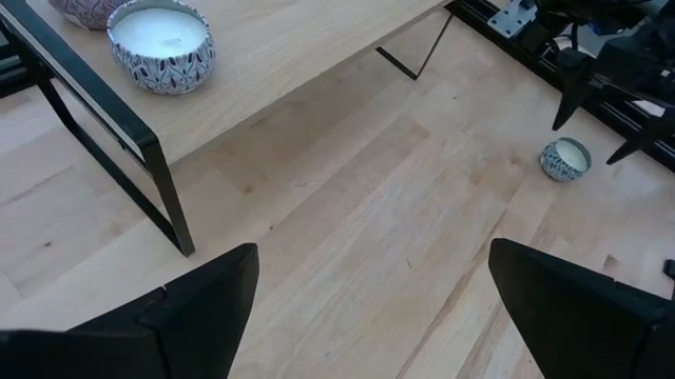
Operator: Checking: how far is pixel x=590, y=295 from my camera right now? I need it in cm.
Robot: 6.8 centimetres, roughly.
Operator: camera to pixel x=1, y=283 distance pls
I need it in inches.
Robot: Around 11.2 inches.
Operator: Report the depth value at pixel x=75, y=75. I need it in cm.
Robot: It's 18.4 centimetres away.
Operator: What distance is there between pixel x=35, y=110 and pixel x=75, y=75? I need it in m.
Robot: Just about 0.255 metres.
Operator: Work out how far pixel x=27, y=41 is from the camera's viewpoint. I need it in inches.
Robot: The depth is 7.9 inches.
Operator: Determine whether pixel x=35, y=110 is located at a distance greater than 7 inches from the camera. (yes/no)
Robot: yes
